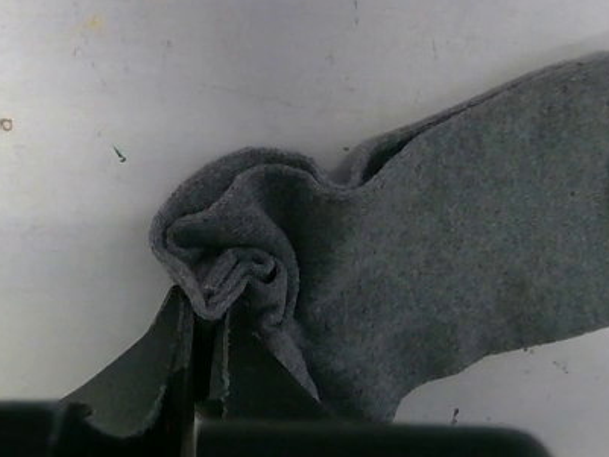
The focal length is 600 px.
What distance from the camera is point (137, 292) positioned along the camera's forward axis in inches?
5.97

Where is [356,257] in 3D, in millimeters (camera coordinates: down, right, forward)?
(8, 14, 168)

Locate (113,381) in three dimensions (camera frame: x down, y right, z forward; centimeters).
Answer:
(2.3, -2.8, 8.5)

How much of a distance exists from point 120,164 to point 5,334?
5.3 cm

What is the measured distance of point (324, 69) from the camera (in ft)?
0.49

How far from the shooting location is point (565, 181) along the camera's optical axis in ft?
0.60

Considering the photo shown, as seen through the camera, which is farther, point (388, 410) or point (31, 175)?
point (388, 410)

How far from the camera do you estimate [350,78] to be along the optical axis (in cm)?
15.2

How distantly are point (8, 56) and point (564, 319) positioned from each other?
18.1cm

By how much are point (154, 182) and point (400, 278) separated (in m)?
0.08

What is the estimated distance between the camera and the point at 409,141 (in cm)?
16.2

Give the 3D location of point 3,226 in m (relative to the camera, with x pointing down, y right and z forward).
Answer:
(0.000, -0.071, 0.133)

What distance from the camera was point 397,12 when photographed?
151 millimetres

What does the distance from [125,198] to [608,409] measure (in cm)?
20.4

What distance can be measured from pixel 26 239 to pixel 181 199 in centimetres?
3.8

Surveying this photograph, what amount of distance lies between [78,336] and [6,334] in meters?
0.02

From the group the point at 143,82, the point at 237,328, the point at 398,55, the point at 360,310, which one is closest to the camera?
the point at 237,328

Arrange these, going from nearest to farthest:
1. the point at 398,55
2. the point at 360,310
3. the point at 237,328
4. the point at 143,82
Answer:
the point at 237,328 → the point at 143,82 → the point at 398,55 → the point at 360,310

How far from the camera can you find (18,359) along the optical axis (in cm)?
14.6

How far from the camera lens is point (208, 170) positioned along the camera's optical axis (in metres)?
0.15

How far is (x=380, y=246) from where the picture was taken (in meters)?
0.17

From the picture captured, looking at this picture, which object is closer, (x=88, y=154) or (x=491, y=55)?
(x=88, y=154)

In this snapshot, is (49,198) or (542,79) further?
(542,79)
